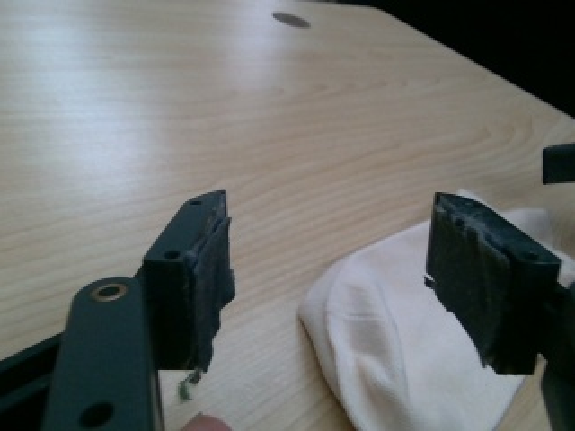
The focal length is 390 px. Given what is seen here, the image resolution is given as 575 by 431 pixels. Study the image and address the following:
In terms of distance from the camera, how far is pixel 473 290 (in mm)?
84

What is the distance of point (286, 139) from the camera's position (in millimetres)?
264

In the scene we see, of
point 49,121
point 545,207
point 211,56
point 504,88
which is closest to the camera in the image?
point 49,121

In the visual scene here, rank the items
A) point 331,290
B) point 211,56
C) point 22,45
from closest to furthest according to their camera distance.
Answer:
1. point 331,290
2. point 22,45
3. point 211,56

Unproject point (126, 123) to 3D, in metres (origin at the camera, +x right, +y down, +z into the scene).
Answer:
(-0.095, -0.054, 0.230)

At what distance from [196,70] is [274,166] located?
125 mm

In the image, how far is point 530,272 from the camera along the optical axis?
70 mm

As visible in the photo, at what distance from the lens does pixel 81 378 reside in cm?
5.1

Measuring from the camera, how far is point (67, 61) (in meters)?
0.263

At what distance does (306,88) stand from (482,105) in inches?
8.84

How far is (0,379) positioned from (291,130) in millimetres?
234

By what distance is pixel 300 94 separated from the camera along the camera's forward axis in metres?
0.325

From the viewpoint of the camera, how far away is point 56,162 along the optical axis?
0.625ft

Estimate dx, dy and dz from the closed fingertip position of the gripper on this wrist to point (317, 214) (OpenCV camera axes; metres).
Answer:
(0.005, -0.008, 0.099)

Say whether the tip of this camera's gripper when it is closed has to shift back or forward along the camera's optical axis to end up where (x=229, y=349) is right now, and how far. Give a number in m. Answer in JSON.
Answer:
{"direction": "forward", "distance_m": 0.029}

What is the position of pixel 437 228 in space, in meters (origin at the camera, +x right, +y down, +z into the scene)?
(0.039, 0.004, 0.101)

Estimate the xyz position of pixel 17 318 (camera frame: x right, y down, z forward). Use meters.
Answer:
(-0.091, 0.035, 0.131)

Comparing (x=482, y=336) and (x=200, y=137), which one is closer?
(x=482, y=336)

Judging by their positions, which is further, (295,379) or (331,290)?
(331,290)

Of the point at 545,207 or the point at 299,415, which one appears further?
the point at 545,207

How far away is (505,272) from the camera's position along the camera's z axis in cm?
7.3

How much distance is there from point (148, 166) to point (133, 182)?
0.016 meters

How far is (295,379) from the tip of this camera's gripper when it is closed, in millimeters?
59

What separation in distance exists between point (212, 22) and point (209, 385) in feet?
1.224

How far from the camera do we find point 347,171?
254mm

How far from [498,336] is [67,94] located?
256 millimetres

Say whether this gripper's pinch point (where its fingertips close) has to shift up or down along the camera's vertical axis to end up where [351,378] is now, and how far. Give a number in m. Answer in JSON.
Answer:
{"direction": "down", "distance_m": 0.050}
